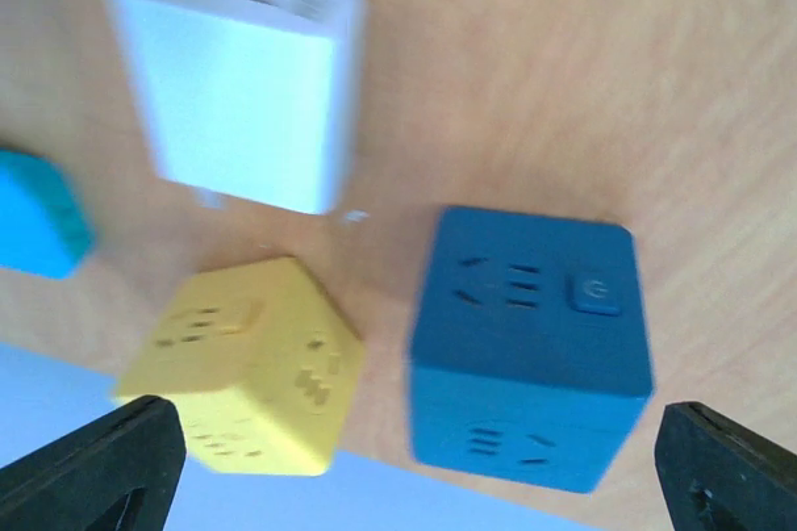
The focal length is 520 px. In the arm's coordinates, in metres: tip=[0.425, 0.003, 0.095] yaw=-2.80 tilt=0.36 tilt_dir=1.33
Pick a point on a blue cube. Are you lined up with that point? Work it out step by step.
Blue cube: at (530, 366)
Spot straight below the gripper: (479, 173)
Error right in the picture ~ 0.021 m
Error up in the picture ~ -0.014 m
Picture right, in the arm's axes = (cos(yaw), sin(yaw)) = (cos(-2.80), sin(-2.80)) = (-0.942, -0.335)
Picture up, in the arm's axes = (-sin(yaw), cos(yaw)) = (0.335, -0.942)
Move = error right * picture right + error up * picture up = 0.021 * (-0.942, -0.335) + (-0.014) * (0.335, -0.942) = (-0.024, 0.006) m
New position = tip + move = (0.425, 0.003) + (-0.024, 0.006) = (0.401, 0.009) m
Distance to move = sqrt((-0.024)**2 + 0.006**2) = 0.025 m
Lined up (within 0.02 m)? 0.025 >= 0.02, so no
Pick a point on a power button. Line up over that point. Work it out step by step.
Power button: at (595, 289)
Spot straight below the gripper: (479, 173)
Error right in the picture ~ 0.035 m
Error up in the picture ~ -0.012 m
Picture right, in the arm's axes = (cos(yaw), sin(yaw)) = (cos(-2.80), sin(-2.80)) = (-0.942, -0.335)
Picture up, in the arm's axes = (-sin(yaw), cos(yaw)) = (0.335, -0.942)
Move = error right * picture right + error up * picture up = 0.035 * (-0.942, -0.335) + (-0.012) * (0.335, -0.942) = (-0.037, 0.000) m
New position = tip + move = (0.425, 0.003) + (-0.037, 0.000) = (0.388, 0.003) m
Distance to move = sqrt((-0.037)**2 + 0.000**2) = 0.037 m
Lined up to begin with (within 0.02 m)? 0.037 >= 0.02, so no
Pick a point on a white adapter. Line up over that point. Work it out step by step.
White adapter: at (243, 55)
Spot straight below the gripper: (479, 173)
Error right in the picture ~ -0.050 m
Error up in the picture ~ 0.045 m
Picture right, in the arm's axes = (cos(yaw), sin(yaw)) = (cos(-2.80), sin(-2.80)) = (-0.942, -0.335)
Picture up, in the arm's axes = (-sin(yaw), cos(yaw)) = (0.335, -0.942)
Move = error right * picture right + error up * picture up = -0.050 * (-0.942, -0.335) + 0.045 * (0.335, -0.942) = (0.062, -0.026) m
New position = tip + move = (0.425, 0.003) + (0.062, -0.026) = (0.487, -0.023) m
Distance to move = sqrt(0.062**2 + (-0.026)**2) = 0.067 m
Lined up to begin with (within 0.02 m)? 0.067 >= 0.02, so no
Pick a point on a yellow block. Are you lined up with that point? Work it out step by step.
Yellow block: at (253, 352)
Spot straight below the gripper: (479, 173)
Error right in the picture ~ -0.064 m
Error up in the picture ~ -0.047 m
Picture right, in the arm's axes = (cos(yaw), sin(yaw)) = (cos(-2.80), sin(-2.80)) = (-0.942, -0.335)
Picture up, in the arm's axes = (-sin(yaw), cos(yaw)) = (0.335, -0.942)
Move = error right * picture right + error up * picture up = -0.064 * (-0.942, -0.335) + (-0.047) * (0.335, -0.942) = (0.045, 0.066) m
New position = tip + move = (0.425, 0.003) + (0.045, 0.066) = (0.470, 0.069) m
Distance to move = sqrt(0.045**2 + 0.066**2) = 0.080 m
Lined up (within 0.02 m)? 0.080 >= 0.02, so no
